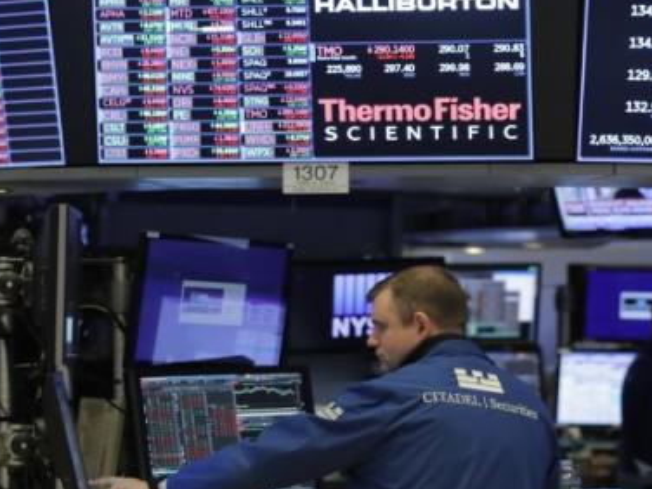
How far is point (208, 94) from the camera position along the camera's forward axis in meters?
4.33

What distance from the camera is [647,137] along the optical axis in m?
4.23

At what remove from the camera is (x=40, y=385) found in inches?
165

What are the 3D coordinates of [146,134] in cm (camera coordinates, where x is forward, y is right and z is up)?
(437, -46, 28)

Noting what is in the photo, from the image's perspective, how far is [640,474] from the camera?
6.79 meters

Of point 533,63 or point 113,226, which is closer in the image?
point 533,63

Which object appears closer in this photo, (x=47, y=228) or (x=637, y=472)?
(x=47, y=228)

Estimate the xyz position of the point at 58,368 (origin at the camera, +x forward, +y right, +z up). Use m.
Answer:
(4.03, -0.63, -0.29)

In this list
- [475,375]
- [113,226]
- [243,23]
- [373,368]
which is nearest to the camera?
[475,375]

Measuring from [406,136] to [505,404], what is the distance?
87 cm

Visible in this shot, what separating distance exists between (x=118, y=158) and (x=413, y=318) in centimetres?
106

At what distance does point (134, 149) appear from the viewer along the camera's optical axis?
14.4 feet

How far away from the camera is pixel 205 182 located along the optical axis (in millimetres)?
4432

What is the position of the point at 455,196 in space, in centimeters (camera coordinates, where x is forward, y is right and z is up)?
(1213, 93, 34)

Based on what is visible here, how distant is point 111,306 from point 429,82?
103cm

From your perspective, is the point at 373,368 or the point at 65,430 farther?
the point at 373,368

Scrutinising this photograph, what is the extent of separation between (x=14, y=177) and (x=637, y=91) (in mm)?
1639

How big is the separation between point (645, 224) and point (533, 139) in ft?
9.19

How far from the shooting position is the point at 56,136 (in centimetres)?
442

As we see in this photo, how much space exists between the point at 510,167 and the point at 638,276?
5462 mm

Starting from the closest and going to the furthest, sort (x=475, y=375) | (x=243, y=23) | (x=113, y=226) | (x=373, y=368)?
(x=475, y=375) < (x=243, y=23) < (x=373, y=368) < (x=113, y=226)

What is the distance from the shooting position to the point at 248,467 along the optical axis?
355 centimetres

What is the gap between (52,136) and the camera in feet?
14.5
